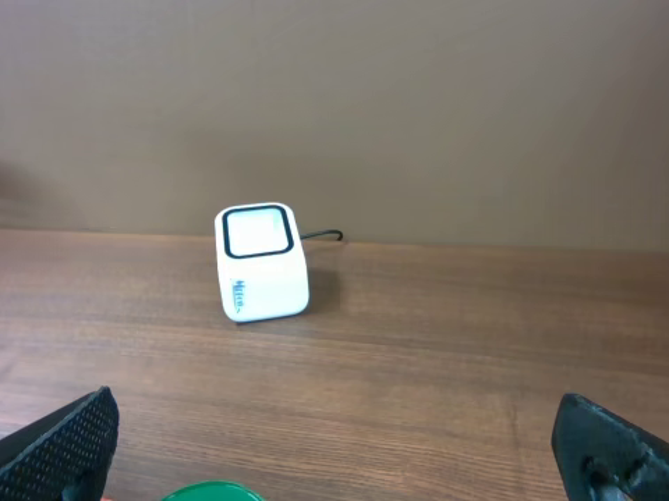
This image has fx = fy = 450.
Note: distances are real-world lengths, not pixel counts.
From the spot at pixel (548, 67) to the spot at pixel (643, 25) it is 3.9 inches.
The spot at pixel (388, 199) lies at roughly 24.5 inches from the camera.
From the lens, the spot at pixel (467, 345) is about 17.0 inches away.
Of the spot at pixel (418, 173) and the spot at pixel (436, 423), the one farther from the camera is the spot at pixel (418, 173).
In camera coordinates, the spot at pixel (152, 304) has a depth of 20.4 inches.
